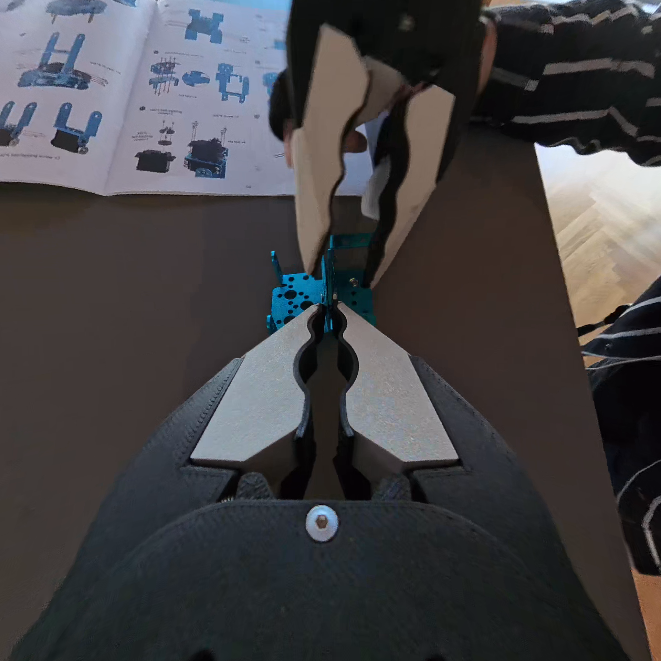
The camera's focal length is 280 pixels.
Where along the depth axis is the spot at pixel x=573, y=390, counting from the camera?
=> Measured from the camera, the spot at pixel x=573, y=390 is 18.1 centimetres away.
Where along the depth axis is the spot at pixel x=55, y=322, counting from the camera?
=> Measured from the camera, the spot at pixel x=55, y=322 is 16.9 centimetres away.
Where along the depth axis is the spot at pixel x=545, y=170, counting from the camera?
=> Measured from the camera, the spot at pixel x=545, y=170 is 188.5 centimetres away.
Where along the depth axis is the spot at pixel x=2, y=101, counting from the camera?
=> Measured from the camera, the spot at pixel x=2, y=101 is 21.9 centimetres away.
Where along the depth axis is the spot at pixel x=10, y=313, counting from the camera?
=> Measured from the camera, the spot at pixel x=10, y=313 is 16.9 centimetres away.
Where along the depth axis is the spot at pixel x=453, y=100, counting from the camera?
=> Measured from the camera, the spot at pixel x=453, y=100 is 13.8 centimetres away.
